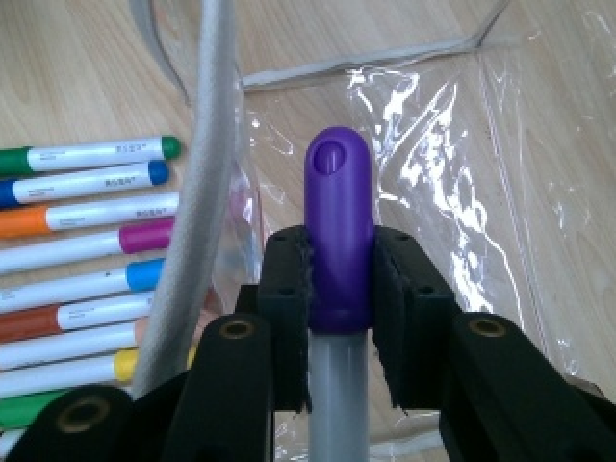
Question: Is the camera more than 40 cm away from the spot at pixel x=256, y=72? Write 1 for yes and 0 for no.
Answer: 0

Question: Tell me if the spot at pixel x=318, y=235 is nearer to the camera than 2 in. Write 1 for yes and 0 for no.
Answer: 0

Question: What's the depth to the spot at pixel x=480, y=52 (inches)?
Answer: Maybe 11.1 in.

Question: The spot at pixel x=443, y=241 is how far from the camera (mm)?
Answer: I'd estimate 267 mm.

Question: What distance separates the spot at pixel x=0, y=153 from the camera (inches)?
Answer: Estimated at 9.7 in.

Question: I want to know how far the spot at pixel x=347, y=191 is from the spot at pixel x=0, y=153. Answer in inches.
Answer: About 9.5 in, straight-line.

